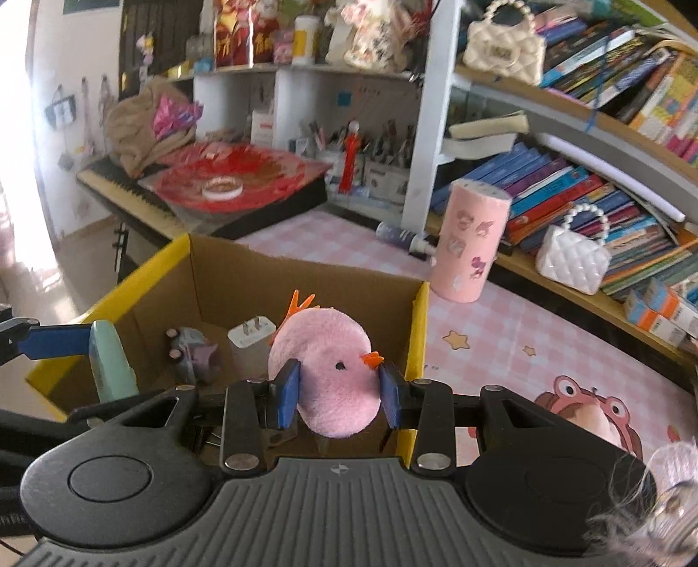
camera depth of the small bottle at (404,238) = 545 mm
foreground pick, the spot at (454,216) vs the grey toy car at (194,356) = The grey toy car at (194,356)
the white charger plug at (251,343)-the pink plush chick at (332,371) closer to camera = The pink plush chick
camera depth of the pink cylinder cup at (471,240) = 393 mm
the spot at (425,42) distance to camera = 463 mm
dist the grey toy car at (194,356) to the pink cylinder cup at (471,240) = 349 mm
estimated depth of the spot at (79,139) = 1550 mm
